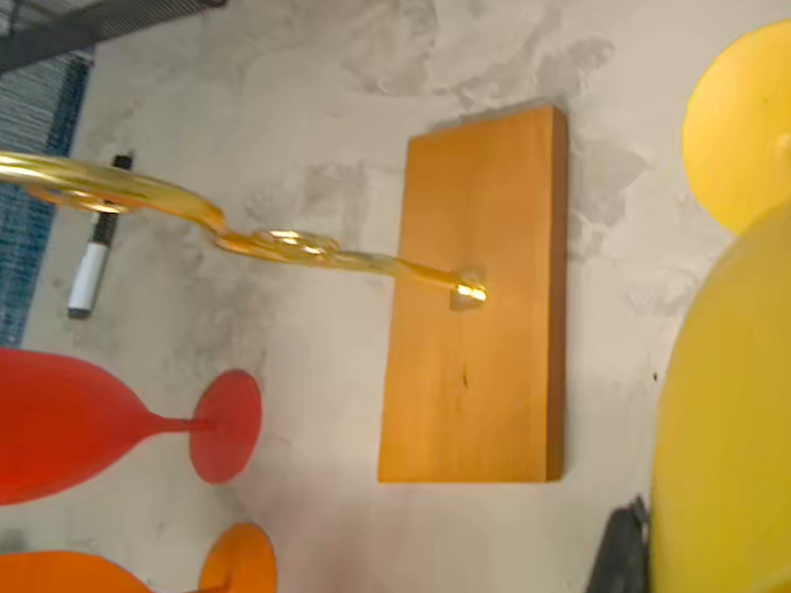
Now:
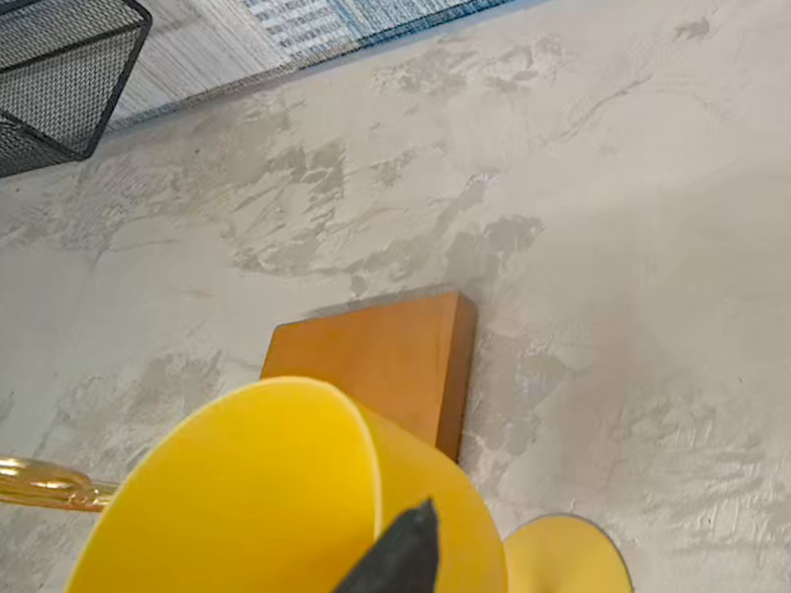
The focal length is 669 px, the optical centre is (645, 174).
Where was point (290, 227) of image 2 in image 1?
[398, 55]
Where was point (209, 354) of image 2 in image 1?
[354, 162]
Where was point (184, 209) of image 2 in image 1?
[302, 43]
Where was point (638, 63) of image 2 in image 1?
out of view
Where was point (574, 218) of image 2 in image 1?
[642, 38]
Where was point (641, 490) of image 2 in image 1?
[707, 246]
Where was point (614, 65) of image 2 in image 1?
out of view
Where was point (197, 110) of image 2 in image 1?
out of view
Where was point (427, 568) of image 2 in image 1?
on the gripper
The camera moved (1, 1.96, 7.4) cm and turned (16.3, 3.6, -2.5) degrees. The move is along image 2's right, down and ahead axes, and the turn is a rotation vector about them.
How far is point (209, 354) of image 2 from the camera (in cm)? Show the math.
Same point in image 1: (354, 162)
Lens distortion: small, but non-square pixels can throw off triangulation
Depth ≈ 41.7 cm
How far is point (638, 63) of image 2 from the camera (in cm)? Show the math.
Same point in image 1: out of view, so can't triangulate
Depth ≈ 42.5 cm
